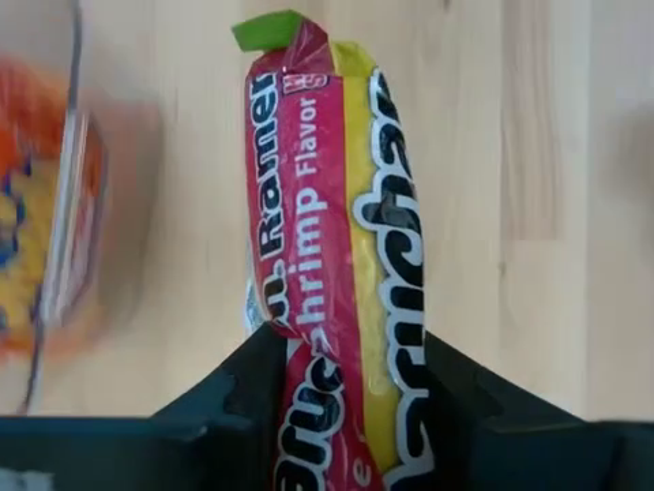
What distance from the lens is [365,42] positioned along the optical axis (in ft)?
0.814

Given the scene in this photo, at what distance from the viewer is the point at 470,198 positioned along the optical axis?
26.1cm

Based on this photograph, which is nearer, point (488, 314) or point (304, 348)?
point (304, 348)

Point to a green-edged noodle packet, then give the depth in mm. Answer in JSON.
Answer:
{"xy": [330, 205], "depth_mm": 73}

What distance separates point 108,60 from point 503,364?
287mm

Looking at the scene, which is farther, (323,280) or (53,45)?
(53,45)

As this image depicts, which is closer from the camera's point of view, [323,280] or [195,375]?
[323,280]

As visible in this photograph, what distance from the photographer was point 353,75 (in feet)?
0.267

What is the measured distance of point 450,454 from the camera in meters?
0.066

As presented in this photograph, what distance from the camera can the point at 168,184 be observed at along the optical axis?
24.8 cm

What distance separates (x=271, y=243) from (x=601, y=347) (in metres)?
0.260

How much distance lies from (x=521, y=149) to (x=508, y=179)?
18mm

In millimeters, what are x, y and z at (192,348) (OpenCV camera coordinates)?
(-78, 59, 249)

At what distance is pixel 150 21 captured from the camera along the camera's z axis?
244mm

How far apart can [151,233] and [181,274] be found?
0.096 ft

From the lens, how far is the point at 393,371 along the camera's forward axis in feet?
0.228

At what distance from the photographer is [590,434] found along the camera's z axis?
4.0cm

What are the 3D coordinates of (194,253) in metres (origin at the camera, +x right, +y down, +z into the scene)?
(-0.077, 0.004, 0.249)
